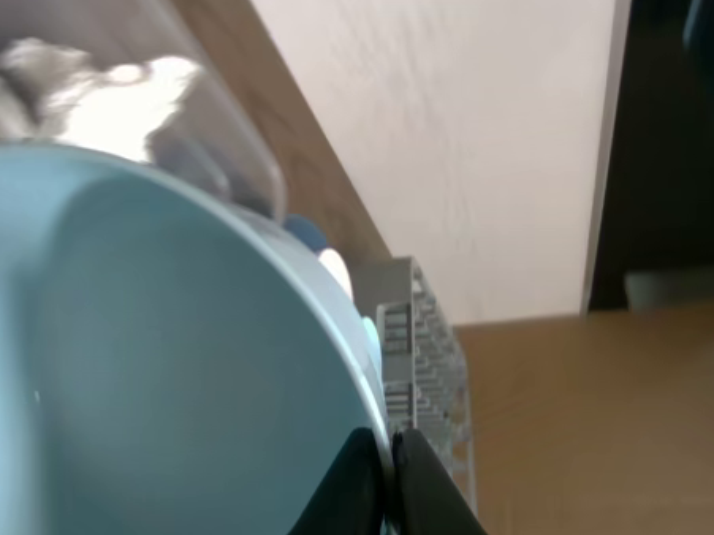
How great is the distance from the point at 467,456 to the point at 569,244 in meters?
0.43

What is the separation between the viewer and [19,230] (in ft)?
0.37

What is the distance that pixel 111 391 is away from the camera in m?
0.13

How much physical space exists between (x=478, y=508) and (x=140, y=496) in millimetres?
1090

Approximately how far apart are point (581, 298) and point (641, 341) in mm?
185

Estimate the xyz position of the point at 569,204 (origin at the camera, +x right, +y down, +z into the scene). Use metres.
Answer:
(0.336, -0.099, 0.799)

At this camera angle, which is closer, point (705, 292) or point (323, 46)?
point (323, 46)

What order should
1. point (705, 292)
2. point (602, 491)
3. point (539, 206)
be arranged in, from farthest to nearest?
point (705, 292)
point (602, 491)
point (539, 206)

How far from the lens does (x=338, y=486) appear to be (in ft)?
0.23

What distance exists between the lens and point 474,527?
5.8 centimetres

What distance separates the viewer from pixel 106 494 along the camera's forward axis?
0.13 m

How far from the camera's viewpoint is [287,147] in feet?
1.83

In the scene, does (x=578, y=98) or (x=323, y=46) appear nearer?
(x=323, y=46)

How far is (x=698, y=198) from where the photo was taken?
2.946ft

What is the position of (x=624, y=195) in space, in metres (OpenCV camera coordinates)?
(0.466, -0.125, 0.871)

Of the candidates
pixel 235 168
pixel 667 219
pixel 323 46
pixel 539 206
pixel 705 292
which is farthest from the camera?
pixel 705 292

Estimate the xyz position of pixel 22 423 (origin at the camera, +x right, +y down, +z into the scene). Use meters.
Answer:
(-0.083, 0.039, 0.130)

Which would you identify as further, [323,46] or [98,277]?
[323,46]

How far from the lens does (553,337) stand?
118.4 cm

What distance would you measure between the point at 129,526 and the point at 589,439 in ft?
3.71

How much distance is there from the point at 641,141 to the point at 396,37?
0.45m

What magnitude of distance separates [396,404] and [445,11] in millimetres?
414

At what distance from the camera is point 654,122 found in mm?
730
